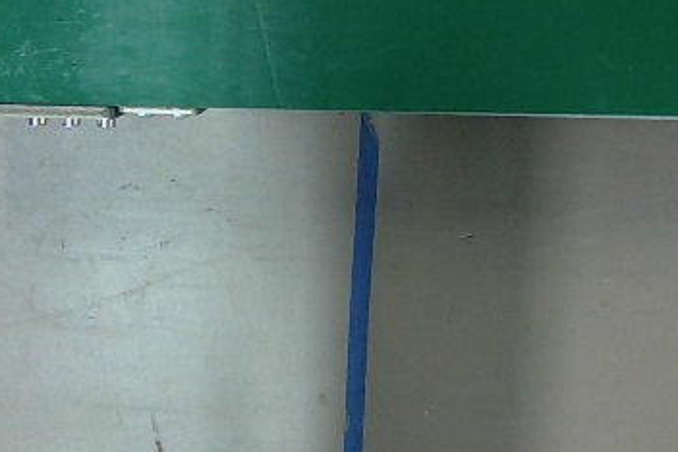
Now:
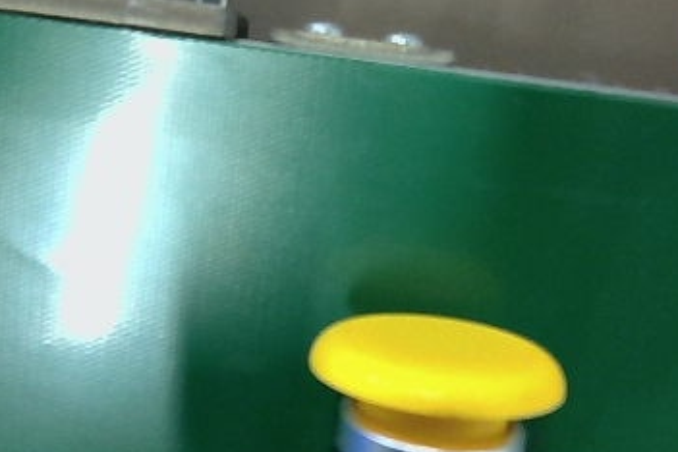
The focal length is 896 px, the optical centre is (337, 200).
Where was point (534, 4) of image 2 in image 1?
out of view
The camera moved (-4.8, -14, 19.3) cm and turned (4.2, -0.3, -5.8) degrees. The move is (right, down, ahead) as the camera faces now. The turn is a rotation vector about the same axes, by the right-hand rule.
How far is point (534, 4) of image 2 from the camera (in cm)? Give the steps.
Match in image 1: out of view, so can't triangulate
Estimated depth ≈ 22.5 cm
